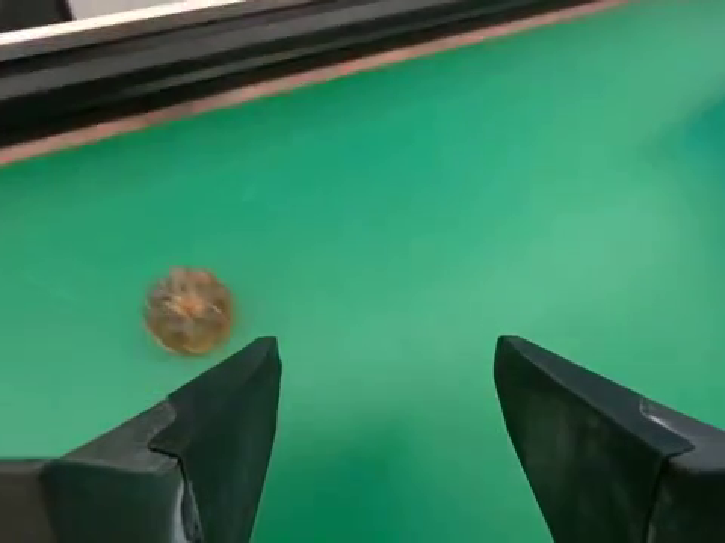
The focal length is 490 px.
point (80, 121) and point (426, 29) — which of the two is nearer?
point (80, 121)

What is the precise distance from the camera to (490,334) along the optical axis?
0.536 feet

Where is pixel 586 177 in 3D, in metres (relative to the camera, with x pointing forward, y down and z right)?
(0.206, -0.039, 0.092)

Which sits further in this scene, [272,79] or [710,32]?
[710,32]

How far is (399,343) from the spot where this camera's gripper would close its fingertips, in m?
0.044

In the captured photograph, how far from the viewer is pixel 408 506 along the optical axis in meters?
0.133

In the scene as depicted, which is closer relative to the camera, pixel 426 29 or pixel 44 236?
pixel 44 236

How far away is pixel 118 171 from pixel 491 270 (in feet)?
0.428

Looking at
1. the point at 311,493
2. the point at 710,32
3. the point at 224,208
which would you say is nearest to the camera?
the point at 311,493

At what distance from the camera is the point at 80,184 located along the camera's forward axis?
0.494 ft

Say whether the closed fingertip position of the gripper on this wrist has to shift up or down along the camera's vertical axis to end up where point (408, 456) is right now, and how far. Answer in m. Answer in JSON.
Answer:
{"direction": "down", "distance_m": 0.033}

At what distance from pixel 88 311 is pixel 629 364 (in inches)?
6.87

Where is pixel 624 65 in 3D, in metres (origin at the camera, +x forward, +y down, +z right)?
(0.244, -0.101, 0.128)

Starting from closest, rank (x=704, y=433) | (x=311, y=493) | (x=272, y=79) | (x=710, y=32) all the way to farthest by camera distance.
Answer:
1. (x=704, y=433)
2. (x=311, y=493)
3. (x=272, y=79)
4. (x=710, y=32)

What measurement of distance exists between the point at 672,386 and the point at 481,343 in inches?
2.81

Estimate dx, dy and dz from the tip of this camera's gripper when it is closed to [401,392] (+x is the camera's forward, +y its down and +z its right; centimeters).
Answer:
(3.7, 1.6, 0.6)

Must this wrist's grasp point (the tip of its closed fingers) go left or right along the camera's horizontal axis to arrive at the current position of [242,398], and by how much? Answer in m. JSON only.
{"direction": "left", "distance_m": 0.025}

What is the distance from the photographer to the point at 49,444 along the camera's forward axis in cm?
11.7

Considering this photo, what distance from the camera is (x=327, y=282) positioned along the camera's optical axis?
157 mm

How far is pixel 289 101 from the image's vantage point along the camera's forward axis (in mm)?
186

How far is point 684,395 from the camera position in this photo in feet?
0.561

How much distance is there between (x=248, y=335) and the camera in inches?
5.64

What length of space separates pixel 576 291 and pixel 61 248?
0.562ft

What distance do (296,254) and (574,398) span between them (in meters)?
0.102

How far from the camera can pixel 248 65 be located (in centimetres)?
18.1

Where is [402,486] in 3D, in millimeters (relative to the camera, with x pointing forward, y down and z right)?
(135, 60, 11)

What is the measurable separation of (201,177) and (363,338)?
0.250ft
